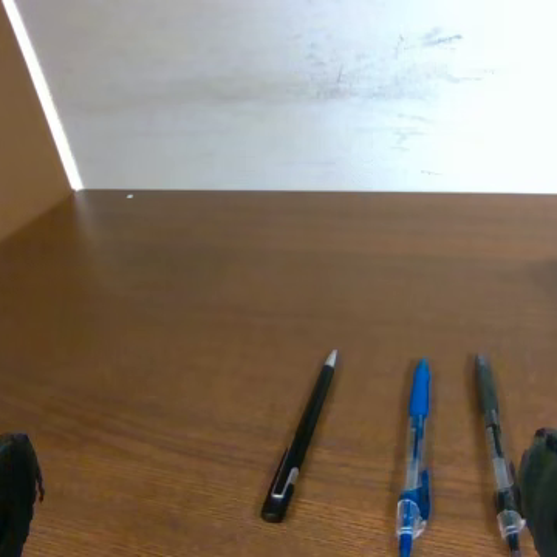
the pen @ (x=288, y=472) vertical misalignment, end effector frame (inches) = down by 6.1
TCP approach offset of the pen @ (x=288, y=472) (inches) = 5.5
